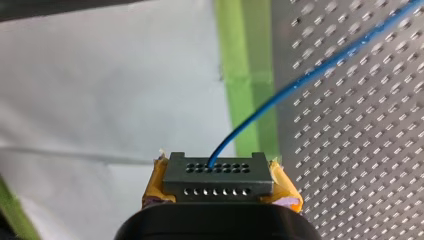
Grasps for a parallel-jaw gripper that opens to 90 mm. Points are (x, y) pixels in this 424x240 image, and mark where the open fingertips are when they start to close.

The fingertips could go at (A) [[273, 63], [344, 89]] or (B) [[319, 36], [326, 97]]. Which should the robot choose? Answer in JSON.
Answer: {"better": "B", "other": "finger_hits_object"}

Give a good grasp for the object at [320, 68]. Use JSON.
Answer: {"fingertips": [[311, 53], [320, 87]]}

